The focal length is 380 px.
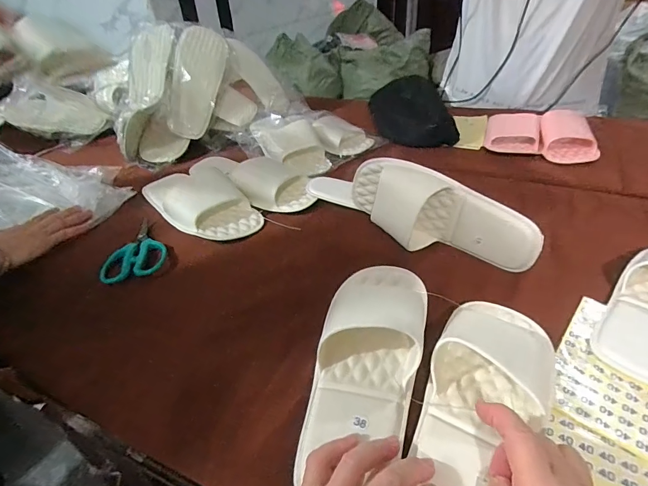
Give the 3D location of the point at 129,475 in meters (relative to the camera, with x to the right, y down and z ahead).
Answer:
(-0.402, 0.482, 0.779)

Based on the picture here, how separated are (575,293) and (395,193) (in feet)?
0.764

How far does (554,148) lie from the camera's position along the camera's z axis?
704 mm

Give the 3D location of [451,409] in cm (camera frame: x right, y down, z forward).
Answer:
(10.7, 13.9, 31.3)

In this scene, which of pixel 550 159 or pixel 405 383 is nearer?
pixel 405 383

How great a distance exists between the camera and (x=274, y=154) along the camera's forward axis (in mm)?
705

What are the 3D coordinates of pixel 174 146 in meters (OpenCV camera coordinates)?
(-0.313, -0.201, 0.787)

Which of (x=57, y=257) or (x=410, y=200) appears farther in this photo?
(x=57, y=257)

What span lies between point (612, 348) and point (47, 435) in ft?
4.389

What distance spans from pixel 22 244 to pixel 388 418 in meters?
0.540

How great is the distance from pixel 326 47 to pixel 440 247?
6.811 feet

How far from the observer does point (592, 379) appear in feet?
1.108

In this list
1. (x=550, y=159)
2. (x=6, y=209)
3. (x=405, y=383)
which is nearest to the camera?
(x=405, y=383)

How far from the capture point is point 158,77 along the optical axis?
746 millimetres

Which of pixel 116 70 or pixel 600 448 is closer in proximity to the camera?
pixel 600 448

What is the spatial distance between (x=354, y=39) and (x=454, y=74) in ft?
5.323

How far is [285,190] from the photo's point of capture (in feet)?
2.064

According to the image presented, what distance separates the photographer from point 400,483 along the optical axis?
23.9 centimetres

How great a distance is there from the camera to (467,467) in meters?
0.276

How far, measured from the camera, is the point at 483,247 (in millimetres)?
458

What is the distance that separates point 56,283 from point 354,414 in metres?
0.514

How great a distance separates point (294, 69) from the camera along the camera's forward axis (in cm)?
188.2

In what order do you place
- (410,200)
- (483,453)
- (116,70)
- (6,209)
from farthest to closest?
(116,70), (6,209), (410,200), (483,453)
